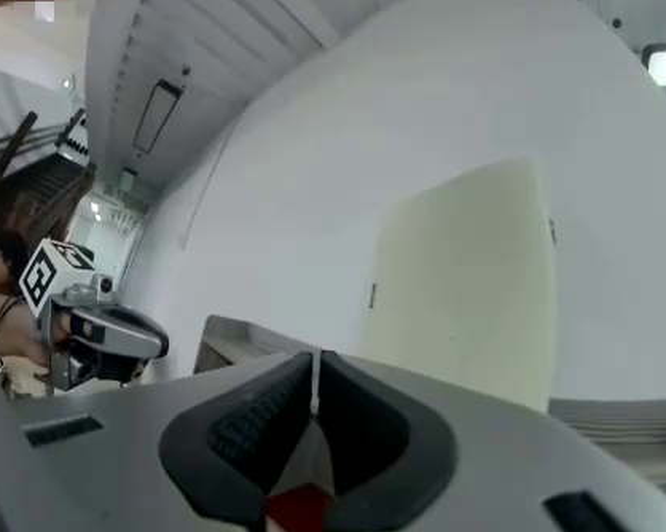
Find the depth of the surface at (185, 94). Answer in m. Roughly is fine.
1.86 m.

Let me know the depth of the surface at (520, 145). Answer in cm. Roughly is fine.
39 cm.

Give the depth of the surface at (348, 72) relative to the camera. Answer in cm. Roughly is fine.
92 cm.

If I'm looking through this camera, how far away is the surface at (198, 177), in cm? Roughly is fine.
208 cm.

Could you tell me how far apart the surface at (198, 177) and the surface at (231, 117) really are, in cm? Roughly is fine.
78 cm.

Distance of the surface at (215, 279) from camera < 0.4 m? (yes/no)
No.

